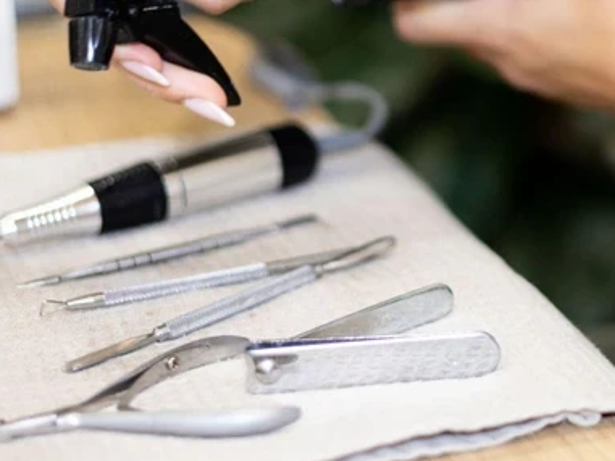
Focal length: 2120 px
distance camera the double-ended manicure tool at <191, 284>
Roughly is fine. 70 cm
